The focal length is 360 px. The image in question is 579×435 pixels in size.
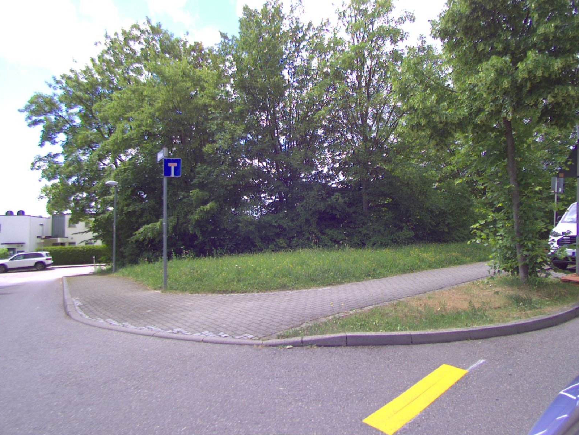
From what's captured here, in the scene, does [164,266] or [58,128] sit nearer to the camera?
[164,266]

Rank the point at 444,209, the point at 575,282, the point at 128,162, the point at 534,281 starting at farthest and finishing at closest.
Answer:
the point at 444,209, the point at 128,162, the point at 575,282, the point at 534,281

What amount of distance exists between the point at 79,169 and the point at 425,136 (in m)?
16.9

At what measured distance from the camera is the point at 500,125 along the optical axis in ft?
24.3

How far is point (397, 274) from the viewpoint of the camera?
894cm

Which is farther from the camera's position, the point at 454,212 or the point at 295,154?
the point at 454,212

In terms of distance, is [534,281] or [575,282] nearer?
[534,281]

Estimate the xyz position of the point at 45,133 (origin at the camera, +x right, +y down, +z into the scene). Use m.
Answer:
(-14.20, -4.68, 20.56)

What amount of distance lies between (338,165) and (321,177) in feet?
13.2

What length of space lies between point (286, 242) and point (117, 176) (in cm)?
889

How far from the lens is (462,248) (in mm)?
13290

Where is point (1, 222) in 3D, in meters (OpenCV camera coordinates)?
(-32.71, 0.57, 40.30)

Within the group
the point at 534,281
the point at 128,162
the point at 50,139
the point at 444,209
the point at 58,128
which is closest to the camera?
the point at 534,281

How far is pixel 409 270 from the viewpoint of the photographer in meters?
9.51

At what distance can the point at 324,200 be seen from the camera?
58.4 feet

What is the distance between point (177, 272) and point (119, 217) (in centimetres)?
1001

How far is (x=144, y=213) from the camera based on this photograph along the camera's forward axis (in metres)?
16.3

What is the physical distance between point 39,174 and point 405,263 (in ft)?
75.5

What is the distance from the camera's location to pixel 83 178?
22006 millimetres

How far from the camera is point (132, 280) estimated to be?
33.6 feet

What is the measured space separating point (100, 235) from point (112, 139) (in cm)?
713

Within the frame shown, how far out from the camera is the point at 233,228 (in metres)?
16.7

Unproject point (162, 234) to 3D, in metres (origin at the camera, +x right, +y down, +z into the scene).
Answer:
(-5.65, 0.74, 15.90)
